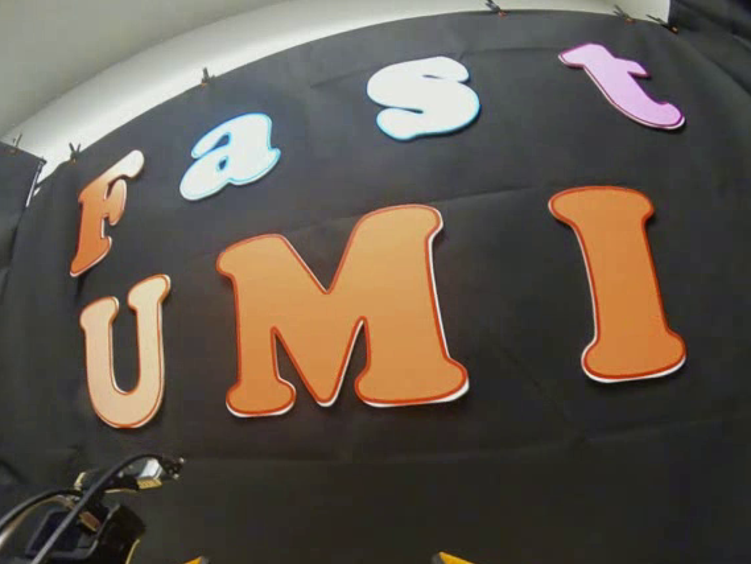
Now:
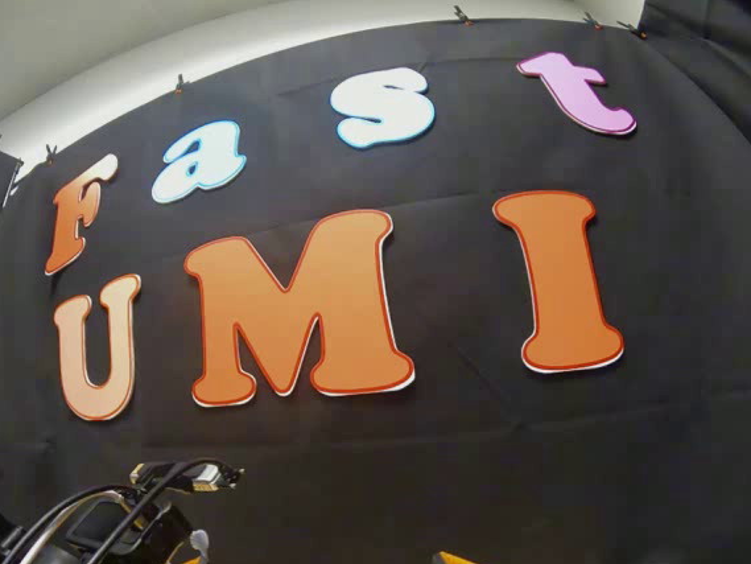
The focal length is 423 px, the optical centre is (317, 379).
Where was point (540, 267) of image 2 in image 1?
[600, 268]
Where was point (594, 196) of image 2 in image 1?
[650, 192]
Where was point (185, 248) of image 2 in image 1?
[217, 248]
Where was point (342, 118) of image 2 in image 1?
[381, 108]
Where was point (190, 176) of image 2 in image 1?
[221, 171]
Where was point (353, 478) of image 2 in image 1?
[400, 494]
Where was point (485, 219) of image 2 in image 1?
[540, 216]
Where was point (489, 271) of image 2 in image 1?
[545, 272]
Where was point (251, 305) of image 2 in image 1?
[290, 308]
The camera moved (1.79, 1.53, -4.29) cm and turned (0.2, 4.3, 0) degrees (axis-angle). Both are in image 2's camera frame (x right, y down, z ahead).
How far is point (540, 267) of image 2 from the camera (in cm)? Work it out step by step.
Same point in image 1: (600, 268)
Lens distortion: too large to triangulate
Estimated depth ≈ 48.8 cm
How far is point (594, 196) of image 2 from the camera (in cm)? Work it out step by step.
Same point in image 1: (650, 192)
Lens distortion: too large to triangulate
Estimated depth ≈ 46.0 cm
